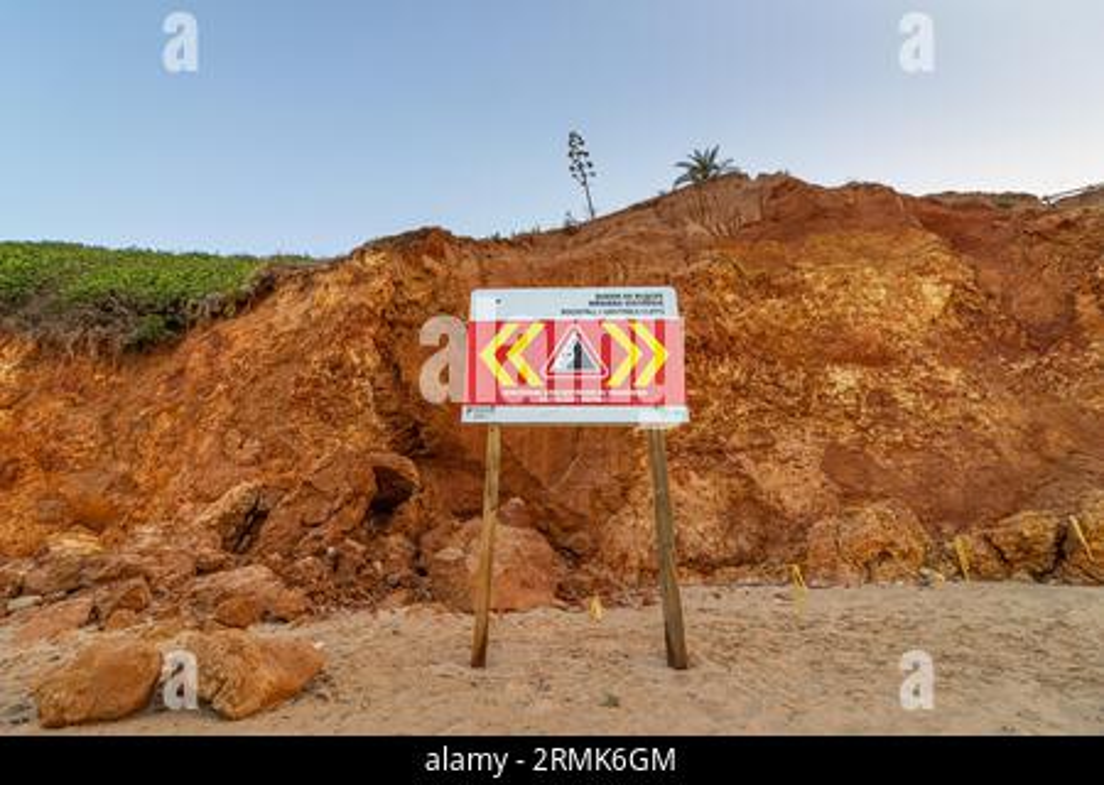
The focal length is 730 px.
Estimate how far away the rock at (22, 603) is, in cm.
847.3
